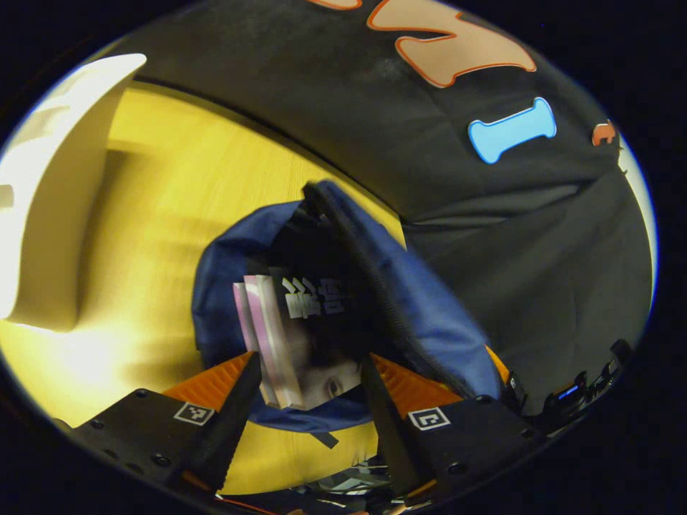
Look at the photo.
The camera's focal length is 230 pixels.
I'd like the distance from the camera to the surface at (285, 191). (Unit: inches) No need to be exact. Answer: 16 inches
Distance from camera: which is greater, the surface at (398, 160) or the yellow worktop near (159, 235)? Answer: The surface at (398, 160)
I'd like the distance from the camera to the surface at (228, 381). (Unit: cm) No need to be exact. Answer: 9 centimetres
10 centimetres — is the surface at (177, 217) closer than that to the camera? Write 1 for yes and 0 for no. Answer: 0
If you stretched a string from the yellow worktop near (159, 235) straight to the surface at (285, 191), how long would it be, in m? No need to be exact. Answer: 0.25 metres
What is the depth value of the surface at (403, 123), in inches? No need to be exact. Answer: 14 inches
